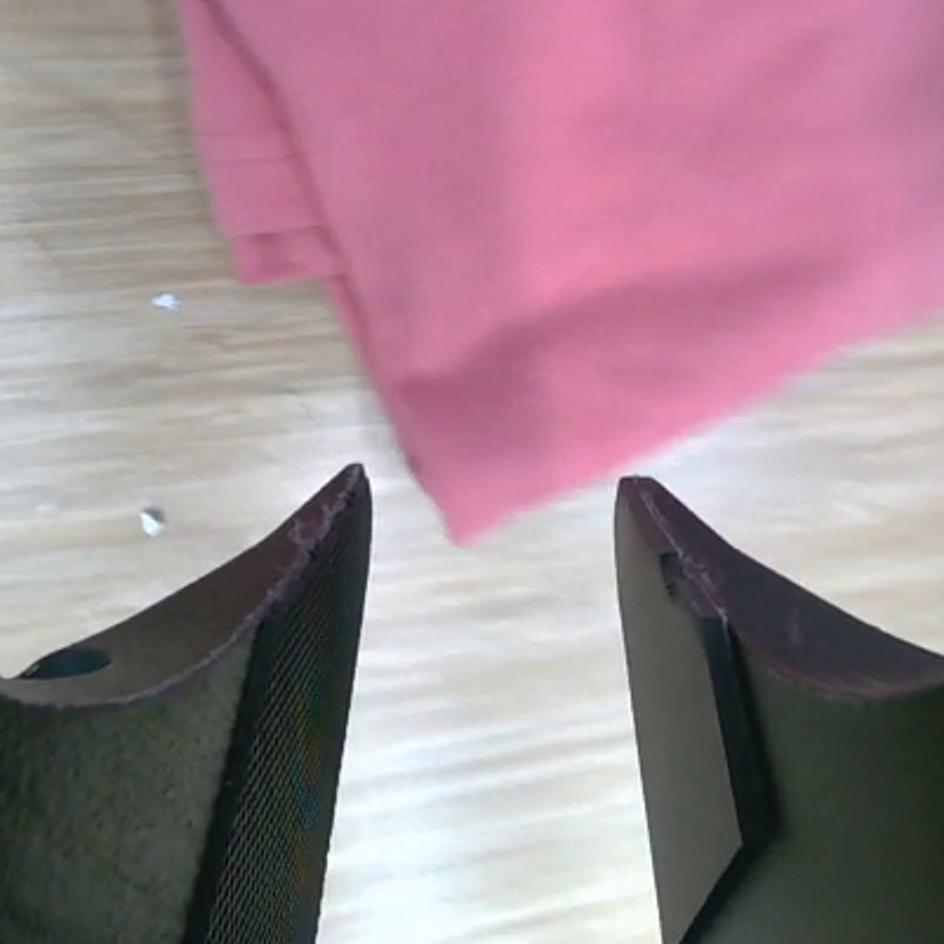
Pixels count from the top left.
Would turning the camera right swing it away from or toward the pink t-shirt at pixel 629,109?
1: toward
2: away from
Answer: 1
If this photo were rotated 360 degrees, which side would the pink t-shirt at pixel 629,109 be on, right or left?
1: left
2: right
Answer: 2
